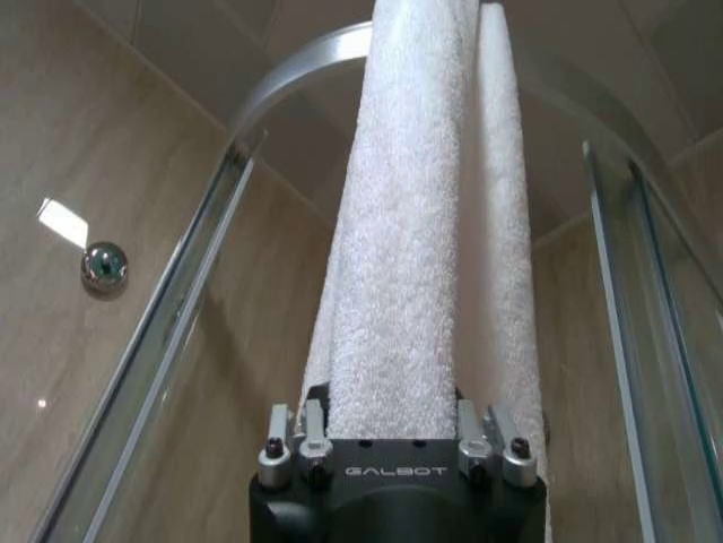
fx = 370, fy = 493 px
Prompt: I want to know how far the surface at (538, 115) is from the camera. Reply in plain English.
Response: About 90.6 cm.

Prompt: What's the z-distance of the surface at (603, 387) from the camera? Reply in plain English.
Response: Roughly 87.5 cm from the viewpoint.

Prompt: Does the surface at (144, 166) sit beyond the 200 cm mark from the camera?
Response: No

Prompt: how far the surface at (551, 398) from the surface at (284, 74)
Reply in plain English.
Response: roughly 85.9 cm

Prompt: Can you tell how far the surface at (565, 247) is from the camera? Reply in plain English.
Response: About 110.3 cm.

